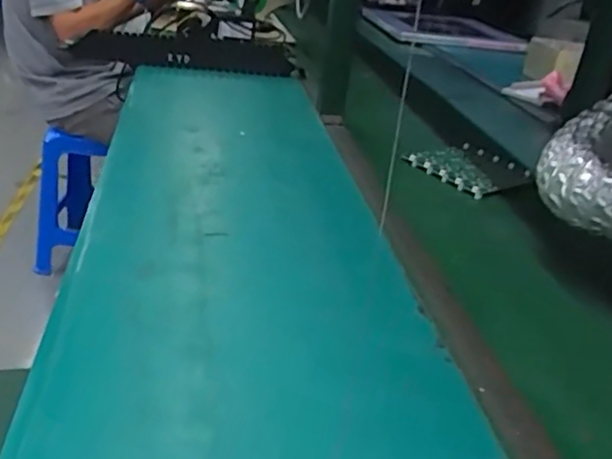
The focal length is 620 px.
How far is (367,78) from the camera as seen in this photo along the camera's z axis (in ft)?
4.570

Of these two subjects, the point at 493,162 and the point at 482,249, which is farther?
the point at 493,162

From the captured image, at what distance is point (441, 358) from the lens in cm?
47.1

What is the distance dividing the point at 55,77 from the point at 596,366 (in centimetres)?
149.4

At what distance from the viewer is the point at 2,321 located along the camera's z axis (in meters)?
1.839

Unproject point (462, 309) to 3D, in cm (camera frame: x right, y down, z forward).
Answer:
(13.6, 7.0, 54.3)

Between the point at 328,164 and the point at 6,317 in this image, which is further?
the point at 6,317

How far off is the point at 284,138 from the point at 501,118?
644 mm

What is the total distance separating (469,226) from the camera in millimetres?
717

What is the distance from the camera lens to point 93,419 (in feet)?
1.283

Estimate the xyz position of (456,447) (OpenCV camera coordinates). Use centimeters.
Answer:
(9.5, 13.8, 39.5)

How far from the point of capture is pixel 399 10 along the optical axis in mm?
2348

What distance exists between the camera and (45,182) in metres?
1.871

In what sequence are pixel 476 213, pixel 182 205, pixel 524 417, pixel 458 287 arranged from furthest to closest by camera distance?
pixel 476 213
pixel 182 205
pixel 458 287
pixel 524 417

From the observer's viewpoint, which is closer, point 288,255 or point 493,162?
point 288,255

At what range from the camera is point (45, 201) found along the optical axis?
187.4cm

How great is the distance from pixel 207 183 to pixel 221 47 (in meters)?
0.723

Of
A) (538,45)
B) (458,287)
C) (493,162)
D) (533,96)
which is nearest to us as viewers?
(458,287)

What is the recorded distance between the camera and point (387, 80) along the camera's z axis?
1359 mm

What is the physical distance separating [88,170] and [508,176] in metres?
1.336

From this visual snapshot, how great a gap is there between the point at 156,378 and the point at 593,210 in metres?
0.383

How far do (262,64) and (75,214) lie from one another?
3.053 feet

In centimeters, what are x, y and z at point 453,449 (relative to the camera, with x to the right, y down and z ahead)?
(9.3, 13.9, 39.3)
